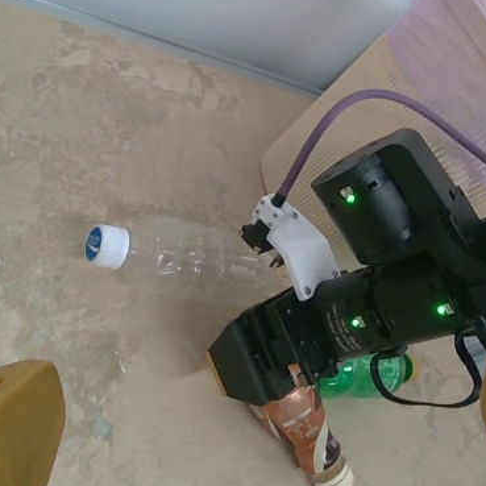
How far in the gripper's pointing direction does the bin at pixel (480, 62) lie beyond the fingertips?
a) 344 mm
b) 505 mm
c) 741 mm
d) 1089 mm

a)

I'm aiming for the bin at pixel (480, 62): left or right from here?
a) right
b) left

a)

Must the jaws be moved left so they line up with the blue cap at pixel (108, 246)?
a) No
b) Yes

b)

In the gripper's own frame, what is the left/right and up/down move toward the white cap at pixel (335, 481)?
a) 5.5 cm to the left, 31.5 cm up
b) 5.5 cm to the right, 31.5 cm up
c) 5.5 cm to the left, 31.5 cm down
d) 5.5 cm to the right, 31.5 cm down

d)

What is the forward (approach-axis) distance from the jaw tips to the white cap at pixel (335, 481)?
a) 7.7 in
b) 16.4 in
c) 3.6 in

a)

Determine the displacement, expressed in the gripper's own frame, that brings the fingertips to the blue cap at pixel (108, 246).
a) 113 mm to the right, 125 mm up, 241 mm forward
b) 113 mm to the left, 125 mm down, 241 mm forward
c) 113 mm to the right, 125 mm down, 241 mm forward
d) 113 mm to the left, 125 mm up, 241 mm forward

b)

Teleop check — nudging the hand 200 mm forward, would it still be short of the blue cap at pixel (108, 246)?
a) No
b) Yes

b)

